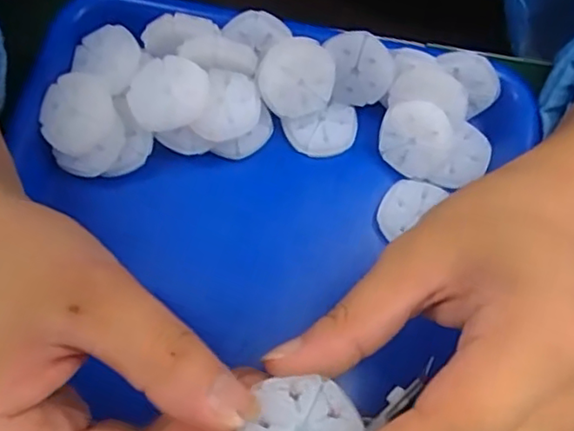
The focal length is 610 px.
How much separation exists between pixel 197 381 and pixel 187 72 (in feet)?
0.545

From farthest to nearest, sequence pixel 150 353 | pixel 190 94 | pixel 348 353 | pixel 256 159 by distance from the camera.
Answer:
pixel 256 159 → pixel 190 94 → pixel 348 353 → pixel 150 353

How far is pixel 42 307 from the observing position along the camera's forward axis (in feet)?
0.588

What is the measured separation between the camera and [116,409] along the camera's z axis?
22.5 centimetres

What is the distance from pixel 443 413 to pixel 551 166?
12.3cm

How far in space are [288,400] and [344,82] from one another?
0.580 feet

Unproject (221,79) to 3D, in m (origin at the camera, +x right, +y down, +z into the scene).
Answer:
(-0.032, -0.067, 0.301)

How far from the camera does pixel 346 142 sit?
0.313 metres

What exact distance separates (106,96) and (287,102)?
86mm

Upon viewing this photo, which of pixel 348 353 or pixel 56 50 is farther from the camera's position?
pixel 56 50

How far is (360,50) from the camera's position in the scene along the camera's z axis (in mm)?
298

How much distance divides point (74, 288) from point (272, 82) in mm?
153

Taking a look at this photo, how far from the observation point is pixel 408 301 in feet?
0.656

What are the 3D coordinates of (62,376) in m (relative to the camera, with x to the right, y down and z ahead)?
(-0.068, 0.049, 0.186)

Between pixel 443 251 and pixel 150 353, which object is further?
pixel 443 251

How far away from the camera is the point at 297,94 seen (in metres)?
0.301

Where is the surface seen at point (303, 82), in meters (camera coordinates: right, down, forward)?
(0.008, -0.065, 0.297)

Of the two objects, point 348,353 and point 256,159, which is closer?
point 348,353

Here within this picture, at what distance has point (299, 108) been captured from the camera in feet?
1.003

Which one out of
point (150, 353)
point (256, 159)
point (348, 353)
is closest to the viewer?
point (150, 353)

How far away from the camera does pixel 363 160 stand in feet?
1.039

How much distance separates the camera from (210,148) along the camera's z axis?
11.89 inches

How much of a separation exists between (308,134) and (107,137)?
9.9cm
